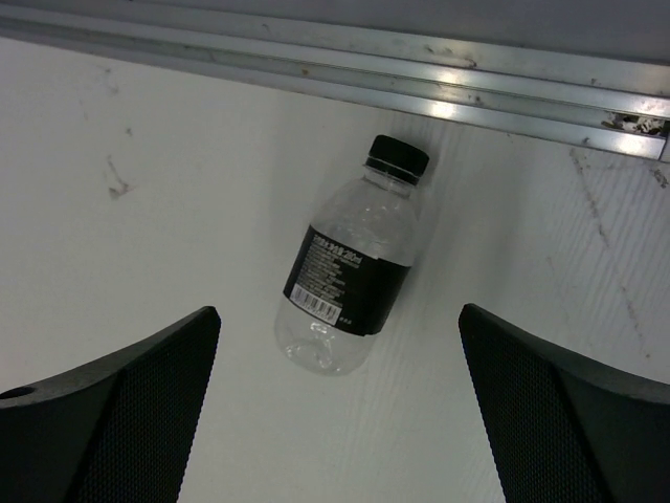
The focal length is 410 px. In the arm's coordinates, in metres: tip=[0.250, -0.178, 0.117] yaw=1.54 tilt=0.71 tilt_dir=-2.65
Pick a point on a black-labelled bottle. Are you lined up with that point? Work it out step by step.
Black-labelled bottle: at (357, 252)
Where the gripper would land if it went straight down: (395, 258)
Offset right in the picture ≈ -0.016 m
Offset up in the picture ≈ 0.005 m
Picture right, in the arm's axes = (cos(yaw), sin(yaw)) = (cos(1.54), sin(1.54)) = (0.031, 1.000)
Picture up, in the arm's axes = (-sin(yaw), cos(yaw)) = (-1.000, 0.031)
Move = offset right * picture right + offset up * picture up = -0.016 * (0.031, 1.000) + 0.005 * (-1.000, 0.031) = (-0.005, -0.016) m
Target = tip + move = (0.250, -0.178) + (-0.005, -0.016) = (0.245, -0.194) m
Distance to move = sqrt((-0.005)^2 + (-0.016)^2) = 0.017 m
Lined up (within 0.02 m)? 0.017 < 0.02, so yes
